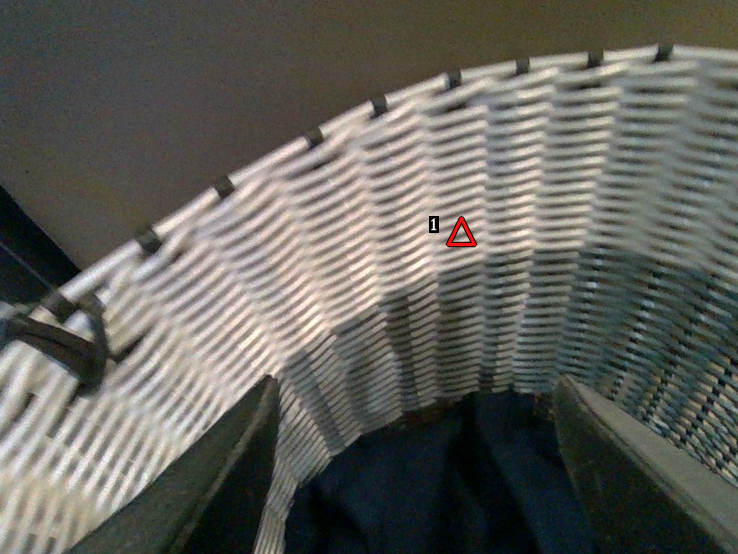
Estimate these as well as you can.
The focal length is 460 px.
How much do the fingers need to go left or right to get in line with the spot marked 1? Roughly 4.6 centimeters to the right.
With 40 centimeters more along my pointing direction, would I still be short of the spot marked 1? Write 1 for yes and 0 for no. 0
